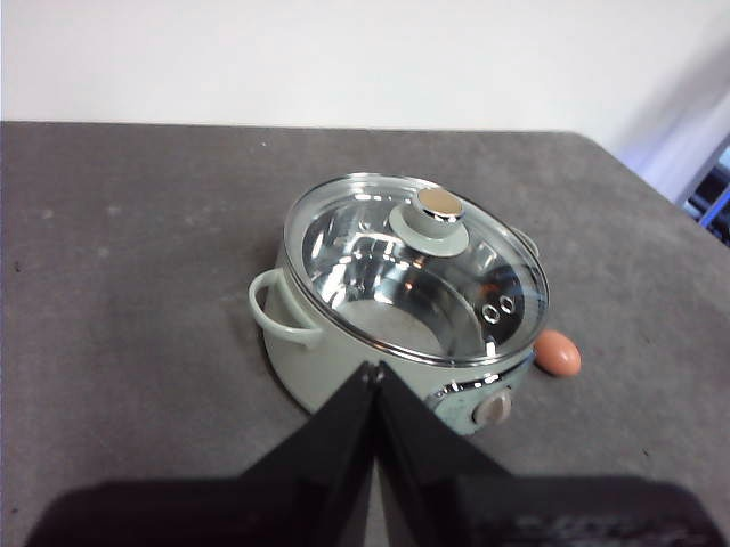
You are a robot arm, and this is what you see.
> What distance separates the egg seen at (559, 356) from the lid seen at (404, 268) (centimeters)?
They're about 19.2 cm apart.
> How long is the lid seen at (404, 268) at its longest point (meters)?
0.232 m, roughly.
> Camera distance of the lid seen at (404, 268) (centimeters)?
Roughly 55.0 cm.
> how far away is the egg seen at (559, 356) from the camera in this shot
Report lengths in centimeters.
55.9 cm from the camera.
